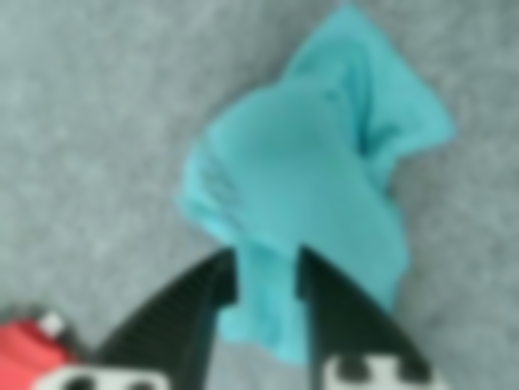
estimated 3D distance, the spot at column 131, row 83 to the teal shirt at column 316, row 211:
16.7 centimetres
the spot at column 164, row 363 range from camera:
8.1 centimetres
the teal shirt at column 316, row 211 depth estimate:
21.8 centimetres
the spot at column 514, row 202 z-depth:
24.0 centimetres
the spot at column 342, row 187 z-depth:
22.0 centimetres
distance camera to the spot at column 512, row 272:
24.1 centimetres
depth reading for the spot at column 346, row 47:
23.7 centimetres
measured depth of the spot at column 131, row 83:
27.2 centimetres
